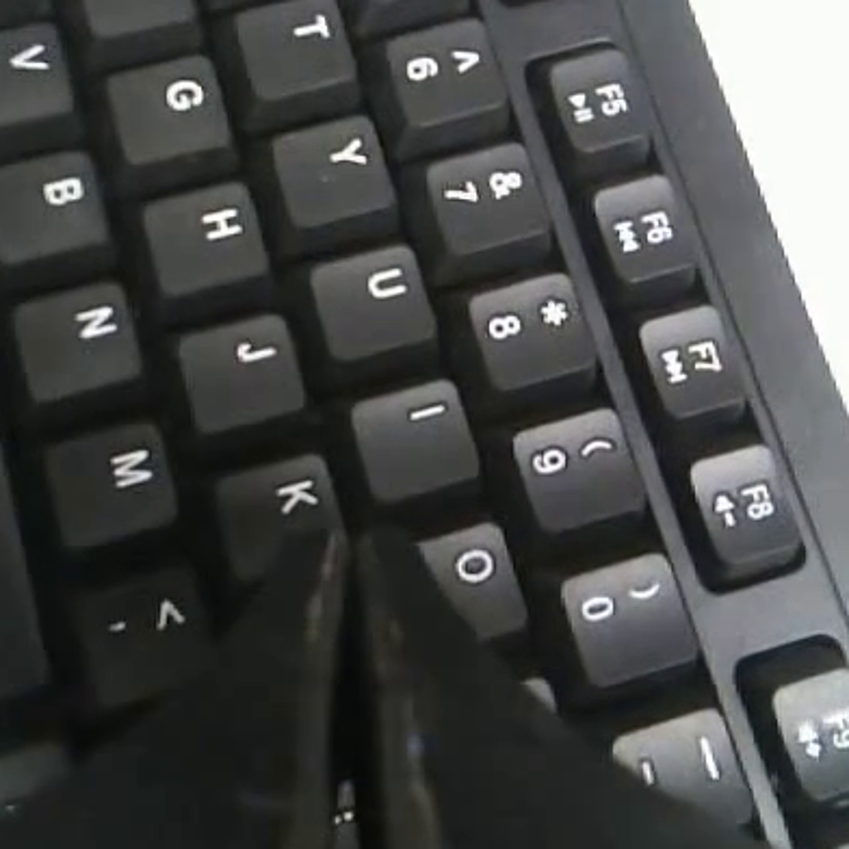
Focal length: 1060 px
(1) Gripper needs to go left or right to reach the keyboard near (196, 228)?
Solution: left
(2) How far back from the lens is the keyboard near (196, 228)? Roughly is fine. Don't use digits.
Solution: fourteen centimetres
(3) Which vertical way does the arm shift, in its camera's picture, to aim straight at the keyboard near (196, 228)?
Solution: up
